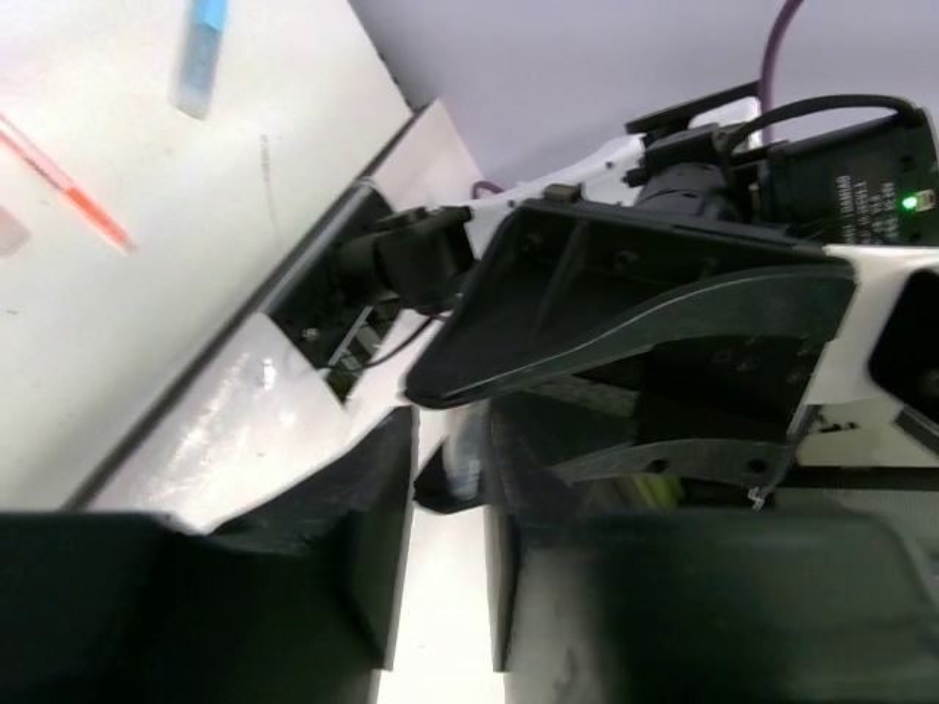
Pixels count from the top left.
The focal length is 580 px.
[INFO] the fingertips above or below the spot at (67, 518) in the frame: above
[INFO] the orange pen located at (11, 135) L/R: left
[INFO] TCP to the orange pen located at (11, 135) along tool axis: 24.5 cm
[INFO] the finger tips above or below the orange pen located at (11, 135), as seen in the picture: below
